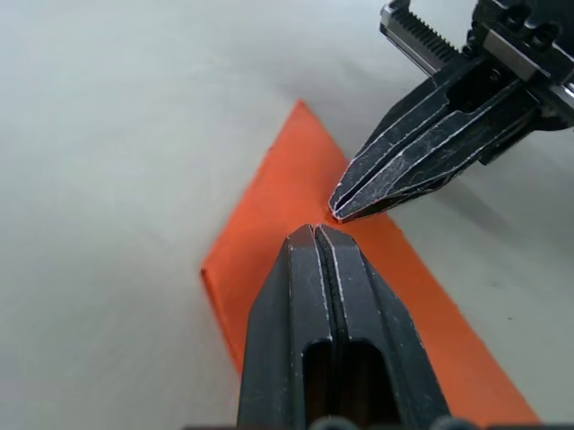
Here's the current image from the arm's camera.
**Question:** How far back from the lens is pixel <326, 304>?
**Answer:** around 6.4 centimeters

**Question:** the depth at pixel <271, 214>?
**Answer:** around 10.9 centimeters

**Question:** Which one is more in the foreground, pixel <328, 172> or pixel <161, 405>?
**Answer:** pixel <161, 405>

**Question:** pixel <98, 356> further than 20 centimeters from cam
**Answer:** no

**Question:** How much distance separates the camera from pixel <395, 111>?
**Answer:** around 11.3 centimeters

